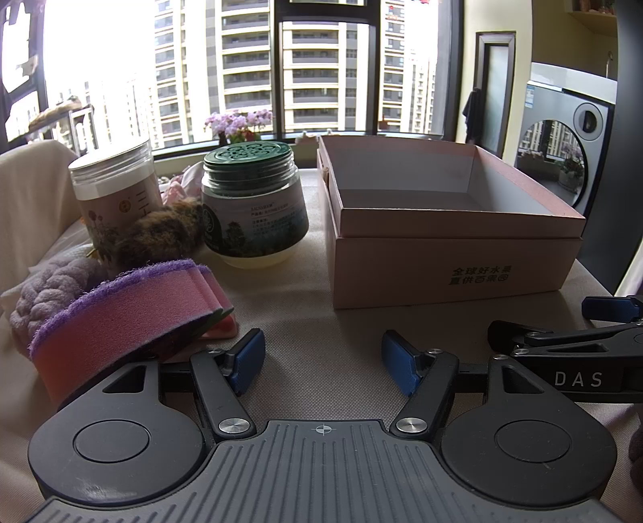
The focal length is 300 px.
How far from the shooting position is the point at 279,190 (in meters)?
0.195

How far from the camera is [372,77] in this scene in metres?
1.844

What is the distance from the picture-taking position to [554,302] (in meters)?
0.194

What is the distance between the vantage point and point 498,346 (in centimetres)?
14.5

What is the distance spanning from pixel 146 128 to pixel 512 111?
2.571 m

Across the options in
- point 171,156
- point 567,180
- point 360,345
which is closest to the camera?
point 360,345

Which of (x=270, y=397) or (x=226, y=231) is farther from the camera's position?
(x=226, y=231)

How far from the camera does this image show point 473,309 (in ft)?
0.632

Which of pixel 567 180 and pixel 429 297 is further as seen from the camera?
pixel 567 180

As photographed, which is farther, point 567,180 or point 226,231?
point 567,180

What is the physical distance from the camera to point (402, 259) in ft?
0.566

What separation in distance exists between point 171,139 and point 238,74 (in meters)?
0.704

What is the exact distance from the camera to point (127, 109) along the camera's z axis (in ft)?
5.525

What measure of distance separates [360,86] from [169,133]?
1.470m

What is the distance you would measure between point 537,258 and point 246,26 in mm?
2234

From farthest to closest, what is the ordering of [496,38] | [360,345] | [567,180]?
1. [496,38]
2. [567,180]
3. [360,345]

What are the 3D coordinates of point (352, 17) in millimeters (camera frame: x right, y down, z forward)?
(200, -1716, 1551)

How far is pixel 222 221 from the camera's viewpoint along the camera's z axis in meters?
0.201

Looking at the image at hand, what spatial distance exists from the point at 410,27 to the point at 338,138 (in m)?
2.210

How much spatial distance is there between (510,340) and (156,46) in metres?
2.458

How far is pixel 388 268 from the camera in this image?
6.92 inches

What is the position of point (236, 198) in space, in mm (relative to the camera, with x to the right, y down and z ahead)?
(-58, -44, 191)

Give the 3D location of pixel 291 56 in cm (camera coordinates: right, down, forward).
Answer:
(-22.0, -146.1, 172.0)
